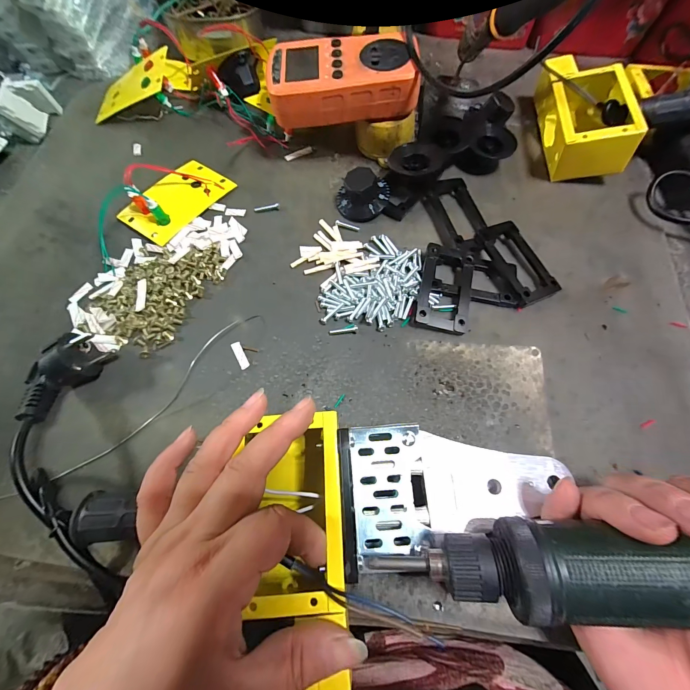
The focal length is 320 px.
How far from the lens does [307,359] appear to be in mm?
245

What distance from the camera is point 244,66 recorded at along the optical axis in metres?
0.33

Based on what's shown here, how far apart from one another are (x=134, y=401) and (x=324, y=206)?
22.9cm

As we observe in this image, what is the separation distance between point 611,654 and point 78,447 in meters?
0.33

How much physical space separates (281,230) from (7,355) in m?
0.24

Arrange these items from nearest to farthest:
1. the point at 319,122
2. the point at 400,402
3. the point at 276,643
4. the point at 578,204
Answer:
the point at 276,643 → the point at 400,402 → the point at 319,122 → the point at 578,204

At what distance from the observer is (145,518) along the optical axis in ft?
0.52

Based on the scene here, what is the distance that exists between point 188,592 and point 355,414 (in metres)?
0.14

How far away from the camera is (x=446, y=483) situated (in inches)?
7.39

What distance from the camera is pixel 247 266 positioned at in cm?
27.5

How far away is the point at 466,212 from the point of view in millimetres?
297

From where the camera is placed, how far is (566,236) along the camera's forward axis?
0.30 m

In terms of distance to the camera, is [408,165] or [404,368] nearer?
[404,368]

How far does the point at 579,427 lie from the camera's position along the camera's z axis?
22.7 cm

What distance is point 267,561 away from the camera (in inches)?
5.33

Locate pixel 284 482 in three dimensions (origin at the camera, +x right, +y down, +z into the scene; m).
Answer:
(-0.041, 0.092, 0.211)

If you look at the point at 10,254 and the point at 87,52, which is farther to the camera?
the point at 87,52

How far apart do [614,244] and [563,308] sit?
0.10m

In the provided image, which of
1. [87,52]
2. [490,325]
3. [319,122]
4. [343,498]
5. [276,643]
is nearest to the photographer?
[276,643]

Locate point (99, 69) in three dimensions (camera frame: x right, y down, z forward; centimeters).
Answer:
(-28.4, -31.9, 36.5)

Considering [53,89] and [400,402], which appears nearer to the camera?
[400,402]

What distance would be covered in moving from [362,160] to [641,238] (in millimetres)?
273

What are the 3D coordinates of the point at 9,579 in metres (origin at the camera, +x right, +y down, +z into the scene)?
(-0.210, 0.146, 0.197)
